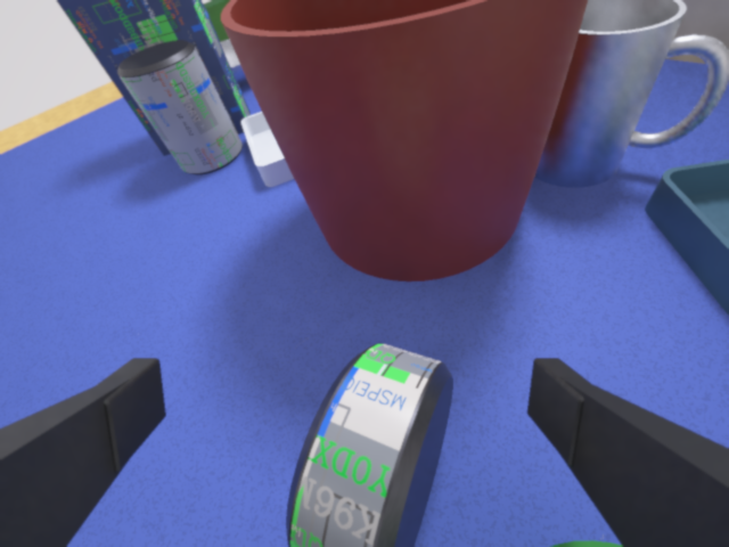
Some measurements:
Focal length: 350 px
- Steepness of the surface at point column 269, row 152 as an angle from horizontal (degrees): 0
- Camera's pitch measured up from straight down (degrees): 41
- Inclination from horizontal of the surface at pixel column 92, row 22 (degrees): 90
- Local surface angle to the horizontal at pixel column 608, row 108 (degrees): 90
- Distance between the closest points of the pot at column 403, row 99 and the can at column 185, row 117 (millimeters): 135
